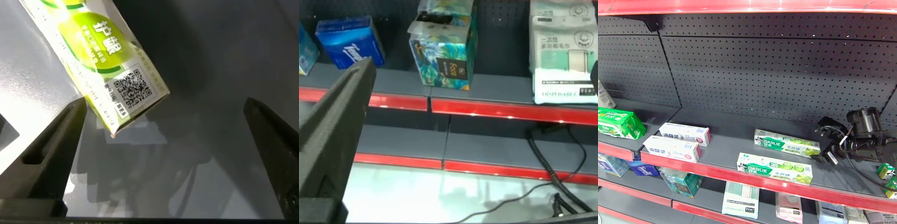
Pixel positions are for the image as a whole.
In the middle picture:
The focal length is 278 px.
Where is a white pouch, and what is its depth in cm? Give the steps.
Pixel: (564, 52)
Opposite edges: (565, 16), (565, 103)
Size in the image = 103 − 16 = 87 px
Physical size ≈ 23.9 cm
Distance from the camera = focal length × physical size ÷ size in the image = 278 × 23.9 ÷ 87 = 76.4 cm
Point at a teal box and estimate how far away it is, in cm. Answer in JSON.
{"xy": [444, 39], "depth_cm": 62.3}
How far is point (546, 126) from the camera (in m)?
1.103
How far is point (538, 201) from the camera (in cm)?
107.0
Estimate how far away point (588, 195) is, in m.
1.076
